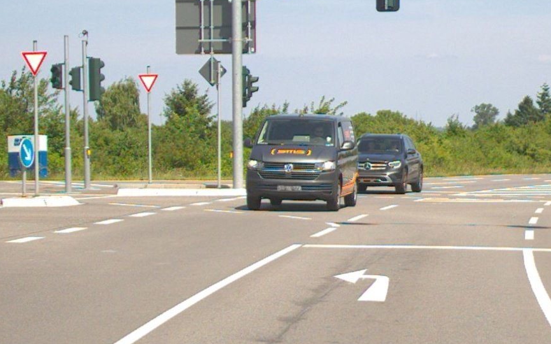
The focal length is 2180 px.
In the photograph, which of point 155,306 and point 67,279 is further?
point 67,279

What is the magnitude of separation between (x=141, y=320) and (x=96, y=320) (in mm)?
363

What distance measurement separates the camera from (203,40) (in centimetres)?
6010

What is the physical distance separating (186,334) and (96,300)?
358cm

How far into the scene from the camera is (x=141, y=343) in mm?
16178

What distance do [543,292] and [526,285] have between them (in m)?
1.00

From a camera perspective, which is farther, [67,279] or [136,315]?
[67,279]

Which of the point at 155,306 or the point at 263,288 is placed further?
the point at 263,288

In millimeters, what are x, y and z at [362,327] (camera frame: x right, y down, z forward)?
(700, 1240, 17485)

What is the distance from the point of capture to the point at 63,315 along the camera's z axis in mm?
18758

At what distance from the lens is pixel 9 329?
1735cm

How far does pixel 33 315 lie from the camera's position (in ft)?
61.3

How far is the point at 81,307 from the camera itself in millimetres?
19461

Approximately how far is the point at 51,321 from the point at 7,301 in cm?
228

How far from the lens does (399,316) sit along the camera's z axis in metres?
18.6

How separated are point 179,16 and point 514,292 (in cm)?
3979

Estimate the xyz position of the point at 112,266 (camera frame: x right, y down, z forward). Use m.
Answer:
(-1.89, 1.09, 25.45)

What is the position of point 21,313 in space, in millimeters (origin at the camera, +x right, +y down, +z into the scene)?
(-2148, 1192, 18551)

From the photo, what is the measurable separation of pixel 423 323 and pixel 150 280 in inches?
226

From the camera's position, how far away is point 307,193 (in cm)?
4410

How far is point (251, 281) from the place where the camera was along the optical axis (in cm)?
2305
